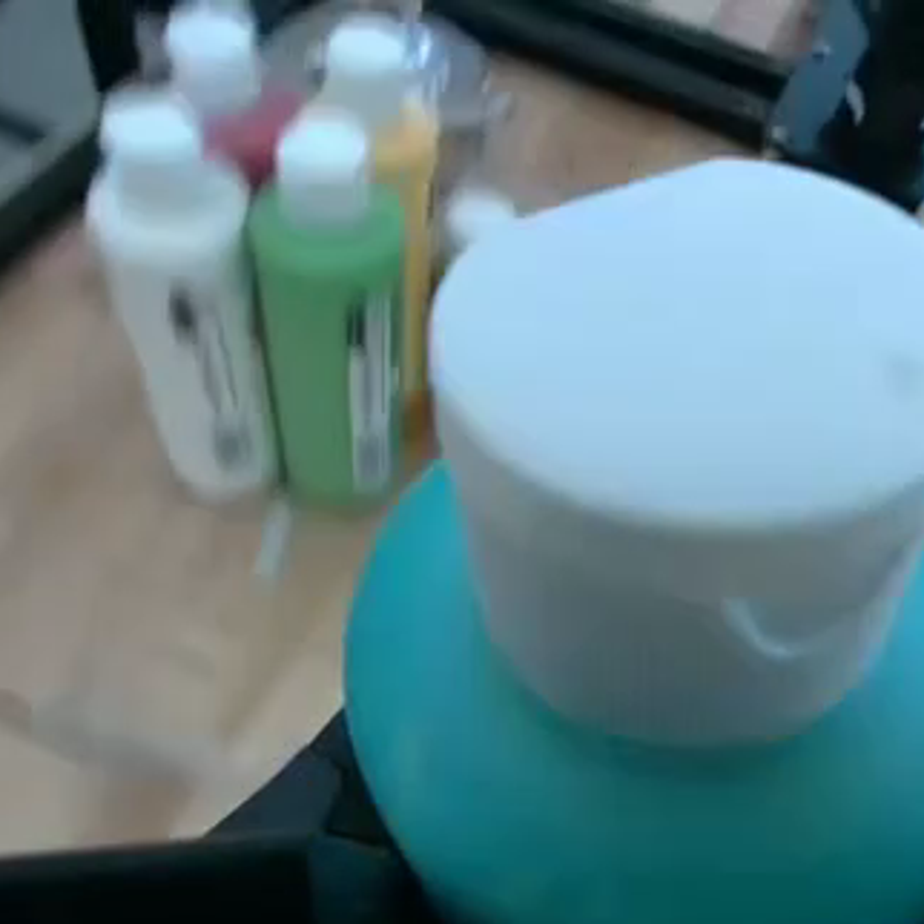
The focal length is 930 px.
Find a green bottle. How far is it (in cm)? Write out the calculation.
Position in the image: (322, 216)
Endpoints: (262, 308), (400, 308)
Span in the image = 400 − 262 = 138 px
Real span ≈ 4.5 cm
Depth = focal length × real span / span in the image = 930 × 4.5 / 138 = 30.3 cm
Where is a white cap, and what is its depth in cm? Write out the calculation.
Position in the image: (322, 156)
Endpoints: (322, 110), (322, 222)
Span in the image = 222 − 110 = 112 px
Real span ≈ 3.4 cm
Depth = focal length × real span / span in the image = 930 × 3.4 / 112 = 28.2 cm
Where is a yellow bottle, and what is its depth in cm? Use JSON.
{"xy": [368, 87], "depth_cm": 30.1}
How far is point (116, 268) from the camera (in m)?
0.286
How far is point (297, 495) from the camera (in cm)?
39.3
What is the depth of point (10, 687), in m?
0.340
